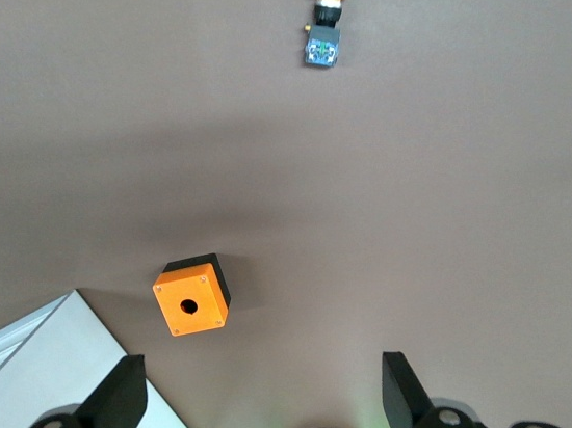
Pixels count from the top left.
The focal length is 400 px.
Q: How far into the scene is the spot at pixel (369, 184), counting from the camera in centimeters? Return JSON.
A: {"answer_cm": 50.6}
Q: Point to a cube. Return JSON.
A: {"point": [192, 294]}
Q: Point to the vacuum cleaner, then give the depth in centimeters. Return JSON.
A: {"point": null, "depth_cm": null}
